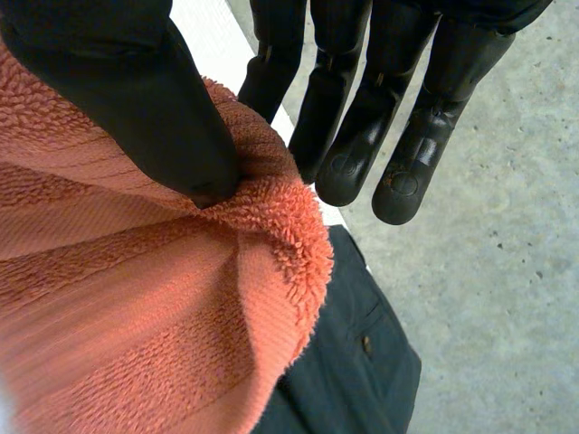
- Which is closer: the surface at (x=416, y=257), the surface at (x=457, y=47)?
- the surface at (x=457, y=47)
- Distance, the surface at (x=434, y=114) to the surface at (x=382, y=238)?
- 52.6 centimetres
- How far away from the viewer does the surface at (x=434, y=114) sit?
- 11.5 centimetres
- the depth at the surface at (x=419, y=264)?
- 61.4 centimetres
- Guess how far the surface at (x=382, y=238) is from the lens.
- 62.2 centimetres
- distance from camera to the surface at (x=430, y=368)?
- 66.7 centimetres
- How far do you reckon the surface at (x=419, y=264) is from the surface at (x=457, y=47)?
- 56.3 centimetres
- distance from camera to the surface at (x=513, y=398)?
- 63.1 centimetres
